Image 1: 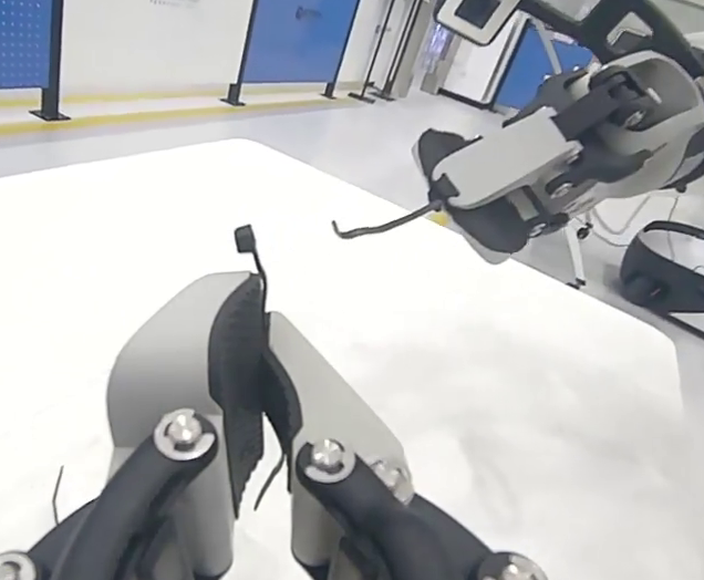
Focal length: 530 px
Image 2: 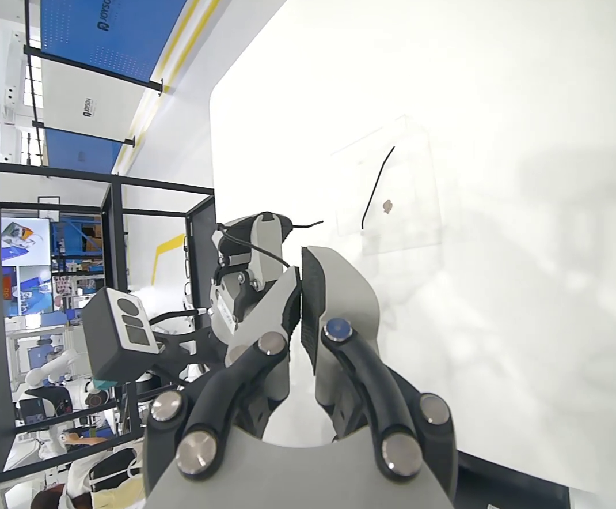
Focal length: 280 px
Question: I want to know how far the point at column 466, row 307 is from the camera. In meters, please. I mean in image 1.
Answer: 0.52 metres

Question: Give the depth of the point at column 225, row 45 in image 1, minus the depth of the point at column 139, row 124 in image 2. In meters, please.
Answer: -0.59 metres

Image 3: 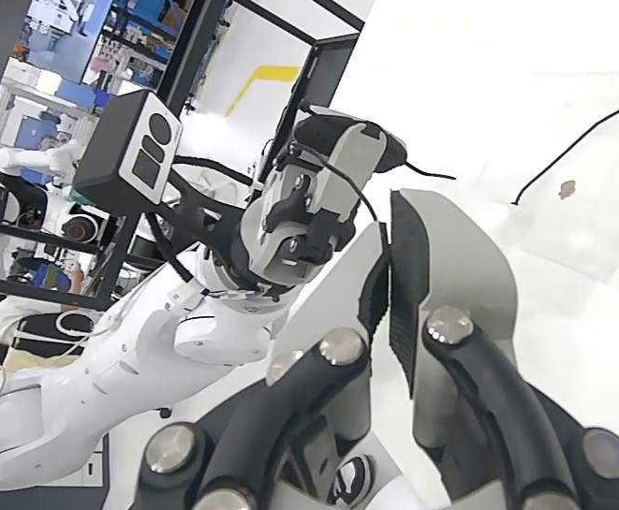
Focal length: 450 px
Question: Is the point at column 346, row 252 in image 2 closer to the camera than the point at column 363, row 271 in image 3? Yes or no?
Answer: No

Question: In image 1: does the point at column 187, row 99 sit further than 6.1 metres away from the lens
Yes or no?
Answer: No

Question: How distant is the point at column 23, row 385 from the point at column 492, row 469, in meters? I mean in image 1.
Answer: 0.28 metres

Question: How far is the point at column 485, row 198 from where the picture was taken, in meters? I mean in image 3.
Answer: 0.34 metres

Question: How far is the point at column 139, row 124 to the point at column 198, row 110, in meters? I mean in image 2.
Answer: 1.87 metres

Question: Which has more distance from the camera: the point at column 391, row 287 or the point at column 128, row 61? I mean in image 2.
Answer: The point at column 128, row 61

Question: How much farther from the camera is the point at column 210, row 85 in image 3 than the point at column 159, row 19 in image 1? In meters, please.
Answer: 1.68 metres

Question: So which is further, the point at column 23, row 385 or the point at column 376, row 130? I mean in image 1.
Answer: The point at column 376, row 130

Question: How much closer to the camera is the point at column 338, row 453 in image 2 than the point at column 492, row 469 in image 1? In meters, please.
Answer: 0.28 metres

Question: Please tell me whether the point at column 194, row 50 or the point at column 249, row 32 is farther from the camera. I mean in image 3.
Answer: The point at column 249, row 32

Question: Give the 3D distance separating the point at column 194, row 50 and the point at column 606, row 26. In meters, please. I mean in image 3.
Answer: 0.87 metres

